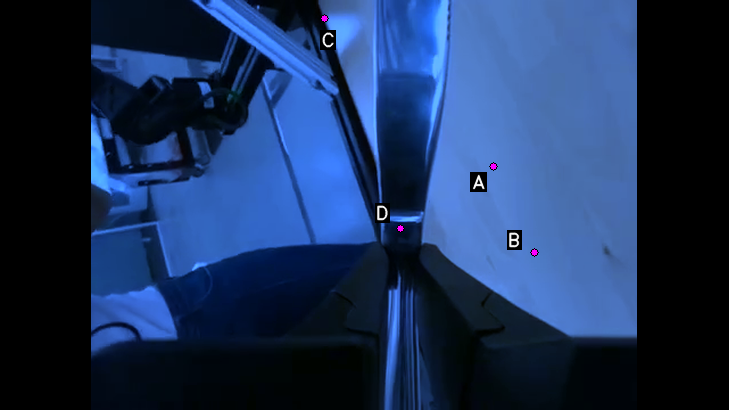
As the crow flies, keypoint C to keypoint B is twenty-seven centimetres.
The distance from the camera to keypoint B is twenty-one centimetres.
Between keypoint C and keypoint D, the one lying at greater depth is keypoint C.
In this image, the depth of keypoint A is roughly twenty-two centimetres.
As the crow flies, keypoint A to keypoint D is fourteen centimetres.
